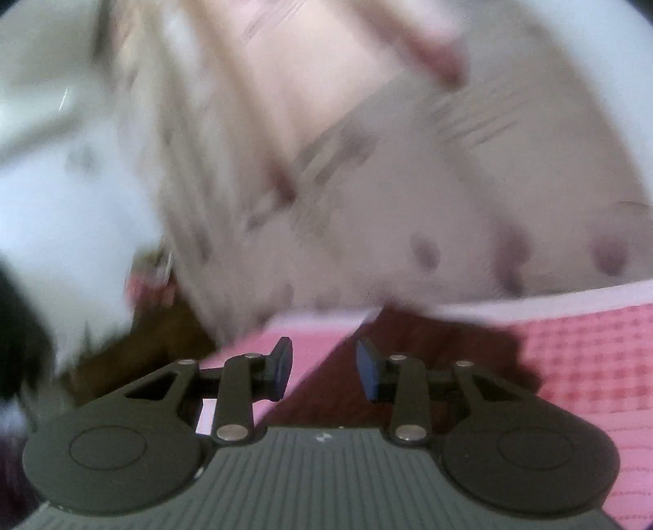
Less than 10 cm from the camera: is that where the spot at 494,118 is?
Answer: No.
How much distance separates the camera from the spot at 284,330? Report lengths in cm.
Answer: 81.0 cm.
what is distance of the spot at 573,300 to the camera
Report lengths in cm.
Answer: 29.5 cm.
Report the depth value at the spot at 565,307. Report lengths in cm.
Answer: 29.5 cm.
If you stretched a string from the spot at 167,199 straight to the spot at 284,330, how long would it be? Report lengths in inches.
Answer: 37.1 in.
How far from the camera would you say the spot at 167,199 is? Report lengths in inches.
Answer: 50.3 in.
